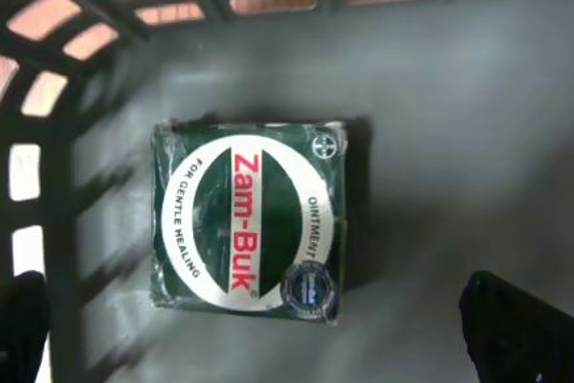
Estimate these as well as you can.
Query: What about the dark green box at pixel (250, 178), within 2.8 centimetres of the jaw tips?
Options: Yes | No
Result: No
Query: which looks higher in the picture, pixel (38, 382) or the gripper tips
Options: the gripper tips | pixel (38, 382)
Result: the gripper tips
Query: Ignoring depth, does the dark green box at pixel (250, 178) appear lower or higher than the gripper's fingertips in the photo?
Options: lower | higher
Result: higher
